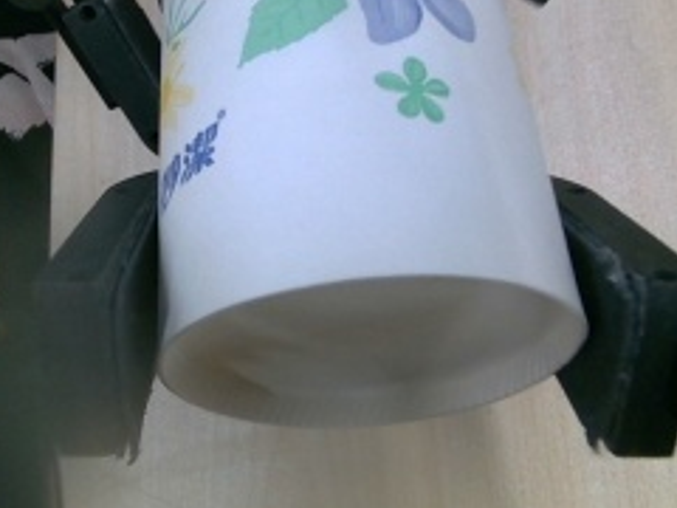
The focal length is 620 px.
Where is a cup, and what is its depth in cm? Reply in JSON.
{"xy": [370, 306], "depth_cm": 6.1}
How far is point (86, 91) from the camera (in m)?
0.193
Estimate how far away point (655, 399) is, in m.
0.068
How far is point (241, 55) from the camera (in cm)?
6.7
